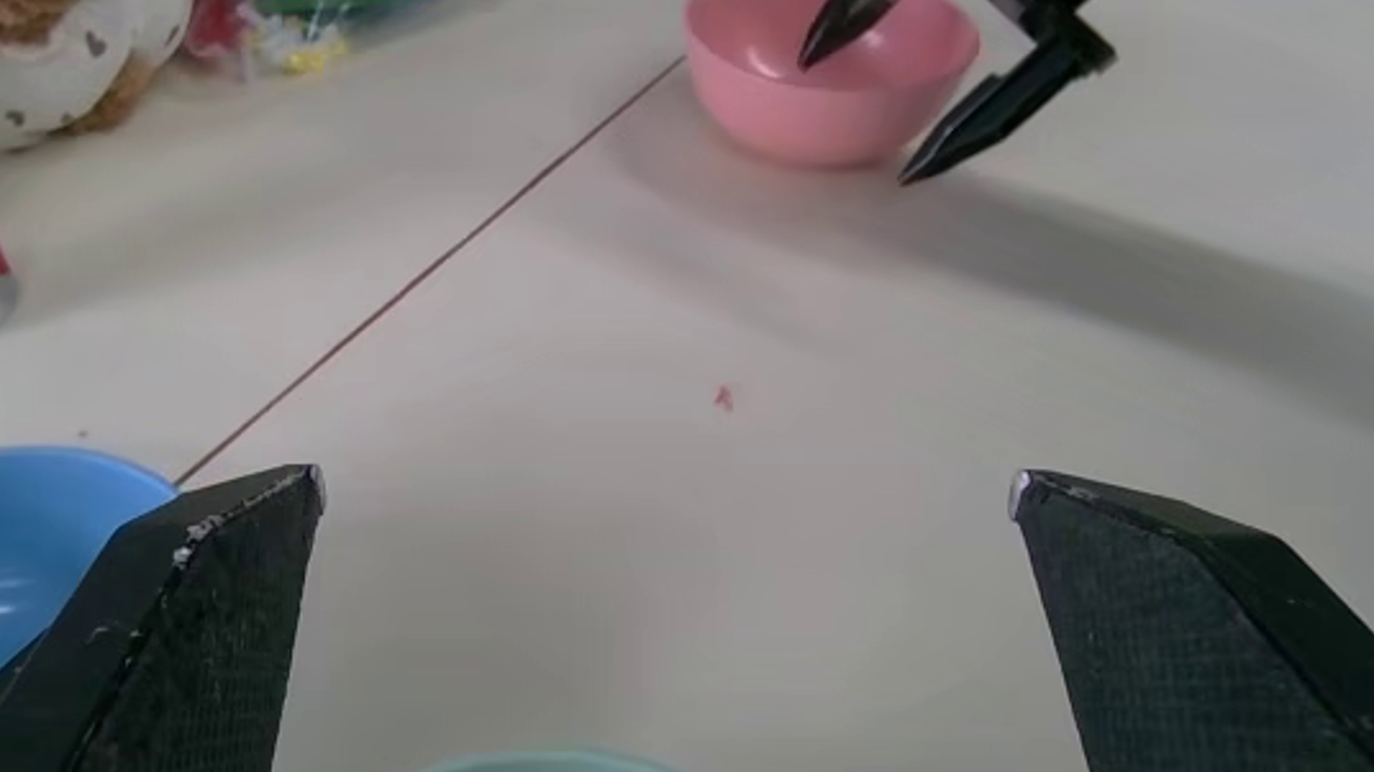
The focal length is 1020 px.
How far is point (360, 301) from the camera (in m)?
0.37
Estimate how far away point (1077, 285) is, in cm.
37.9
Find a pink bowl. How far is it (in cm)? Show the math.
Position in the image: (857, 109)
Endpoints: (690, 64), (970, 64)
Apparent size = 970 - 690 = 280 px
True size ≈ 10.6 cm
Distance = focal length * true size / apparent size = 1020 * 10.6 / 280 = 38.6 cm
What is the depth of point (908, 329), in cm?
36.0
